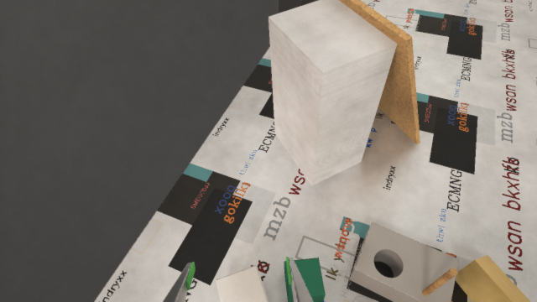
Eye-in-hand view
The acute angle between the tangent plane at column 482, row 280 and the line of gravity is 0°.
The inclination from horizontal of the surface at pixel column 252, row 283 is 0°.
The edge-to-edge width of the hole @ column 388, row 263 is 2.4 cm.
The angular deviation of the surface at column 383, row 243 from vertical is 90°.
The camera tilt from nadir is 37°.
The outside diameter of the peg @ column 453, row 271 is 0.5 cm.
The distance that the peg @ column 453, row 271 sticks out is 5.6 cm.
